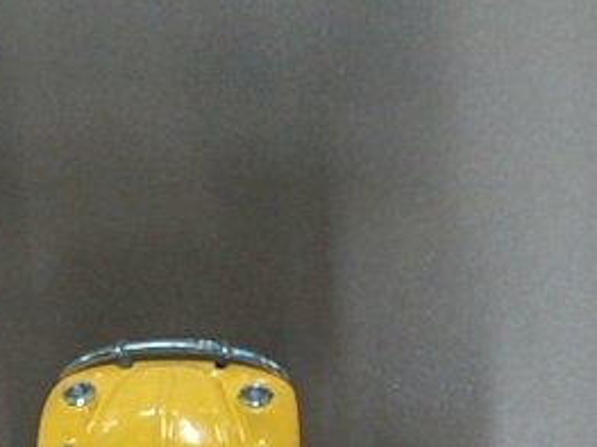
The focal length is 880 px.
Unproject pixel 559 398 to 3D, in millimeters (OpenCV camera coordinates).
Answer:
(49, 33, 167)

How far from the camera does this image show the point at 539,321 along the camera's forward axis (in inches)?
6.57

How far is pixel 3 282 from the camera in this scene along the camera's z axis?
0.532 ft

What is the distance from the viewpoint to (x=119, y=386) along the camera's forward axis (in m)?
0.145

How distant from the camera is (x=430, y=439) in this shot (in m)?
0.167

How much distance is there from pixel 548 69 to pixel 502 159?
0.018 m

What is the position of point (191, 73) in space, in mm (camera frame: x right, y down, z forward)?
(-20, -27, 163)

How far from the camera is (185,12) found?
0.163m

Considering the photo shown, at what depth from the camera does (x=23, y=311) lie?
0.534 ft

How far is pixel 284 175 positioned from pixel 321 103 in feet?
0.048

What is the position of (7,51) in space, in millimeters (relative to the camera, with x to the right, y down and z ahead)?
(-53, -31, 161)

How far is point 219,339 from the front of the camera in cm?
16.5

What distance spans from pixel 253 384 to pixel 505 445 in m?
0.052

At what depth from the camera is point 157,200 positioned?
0.164 metres

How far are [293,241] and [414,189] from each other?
0.079ft

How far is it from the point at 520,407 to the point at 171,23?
96 mm

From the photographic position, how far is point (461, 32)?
165 millimetres

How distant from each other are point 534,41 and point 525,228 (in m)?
0.033
